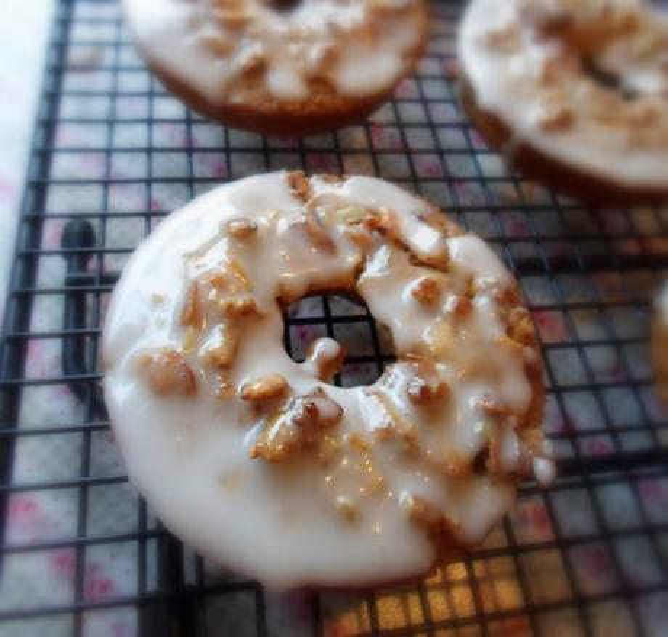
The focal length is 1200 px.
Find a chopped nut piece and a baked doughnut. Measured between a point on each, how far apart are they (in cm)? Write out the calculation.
Chopped nut piece: at (295, 427), depth: about 19.8 cm
Baked doughnut: at (286, 417), depth: about 20.0 cm
Gap in the image plane: about 0.2 cm
Depth gap = 20.0 - 19.8 = 0.2 cm
Distance = sqrt(gap in the image plane^2 + depth gap^2) = sqrt(0.2^2 + 0.2^2) = 0.3 cm
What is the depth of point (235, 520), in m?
0.193
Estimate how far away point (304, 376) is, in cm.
20.9
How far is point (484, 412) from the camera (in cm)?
20.8
